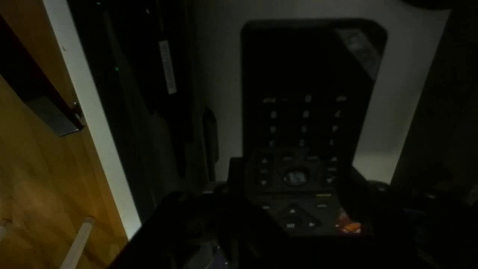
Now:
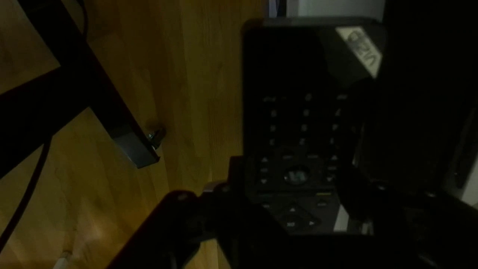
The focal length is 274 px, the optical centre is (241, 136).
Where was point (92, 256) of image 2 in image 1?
[33, 225]
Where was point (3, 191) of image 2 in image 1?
out of view
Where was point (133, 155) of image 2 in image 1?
[51, 122]
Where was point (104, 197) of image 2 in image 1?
[37, 166]
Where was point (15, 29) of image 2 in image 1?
out of view
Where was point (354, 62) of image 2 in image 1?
moved
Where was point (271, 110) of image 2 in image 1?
moved
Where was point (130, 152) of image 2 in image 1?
[46, 118]
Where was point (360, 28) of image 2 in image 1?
moved
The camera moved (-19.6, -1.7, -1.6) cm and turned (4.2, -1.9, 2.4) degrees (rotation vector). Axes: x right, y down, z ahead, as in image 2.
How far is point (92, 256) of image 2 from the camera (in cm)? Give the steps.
In image 1: (33, 225)
Lens distortion: small
Corrected for the turn = (33, 225) rotated by (-4.2, 1.9, -2.4) degrees = (46, 254)
Disparity in x = 46 - 92 = -46 px
Pixels from centre = 46 - 241 = -195 px
Depth = (focal length · move right - pixels from centre · move ahead) / disparity = (274 · (-19.6) - (-195) · (-1.6)) / (-46) = (-5370.4 - 312) / (-46) = -5682.4 / (-46) = 123.5 cm
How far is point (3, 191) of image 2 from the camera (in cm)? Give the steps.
In image 1: out of view, so can't triangulate
Depth by eye ≈ 103.4 cm
